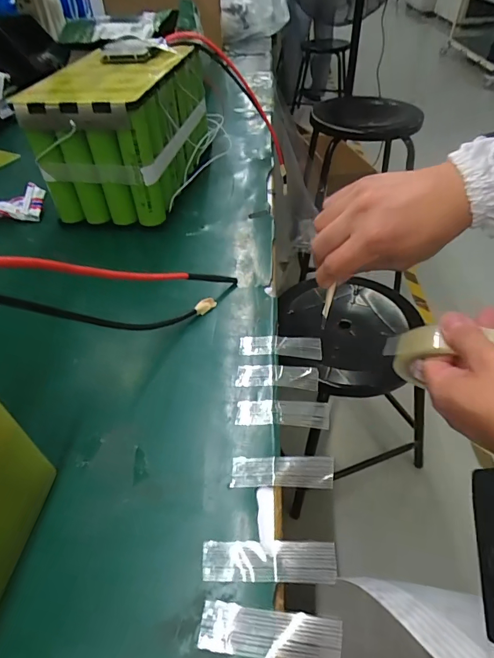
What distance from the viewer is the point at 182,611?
213 millimetres

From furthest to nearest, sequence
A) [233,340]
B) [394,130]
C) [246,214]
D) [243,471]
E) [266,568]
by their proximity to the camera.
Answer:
[394,130], [246,214], [233,340], [243,471], [266,568]

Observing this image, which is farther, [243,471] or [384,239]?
[384,239]

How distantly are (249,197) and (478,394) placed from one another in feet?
1.238

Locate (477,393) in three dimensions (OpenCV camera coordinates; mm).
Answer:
(143, 40, 253)

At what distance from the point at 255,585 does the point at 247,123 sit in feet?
2.476

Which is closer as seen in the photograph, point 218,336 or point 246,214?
point 218,336

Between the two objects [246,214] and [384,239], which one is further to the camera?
[246,214]

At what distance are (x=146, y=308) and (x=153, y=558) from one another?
233mm

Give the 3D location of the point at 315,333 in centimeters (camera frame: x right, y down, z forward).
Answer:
(14.2, 0.8, 83.5)

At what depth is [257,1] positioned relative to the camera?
1.161m

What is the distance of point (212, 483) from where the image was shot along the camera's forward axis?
0.262 m

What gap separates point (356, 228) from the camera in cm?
31.4

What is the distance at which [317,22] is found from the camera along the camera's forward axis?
79.81 inches

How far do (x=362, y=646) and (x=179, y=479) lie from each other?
226 mm

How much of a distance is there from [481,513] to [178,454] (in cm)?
18.1

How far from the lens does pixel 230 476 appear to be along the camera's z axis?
0.266m

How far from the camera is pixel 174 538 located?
238 millimetres

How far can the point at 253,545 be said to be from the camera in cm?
23.3

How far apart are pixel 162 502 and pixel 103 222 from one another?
13.91 inches

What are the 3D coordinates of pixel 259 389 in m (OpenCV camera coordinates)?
(0.010, 0.047, 0.315)

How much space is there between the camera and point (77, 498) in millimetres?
257

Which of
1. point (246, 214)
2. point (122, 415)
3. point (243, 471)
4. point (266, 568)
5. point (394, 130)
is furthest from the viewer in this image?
point (394, 130)
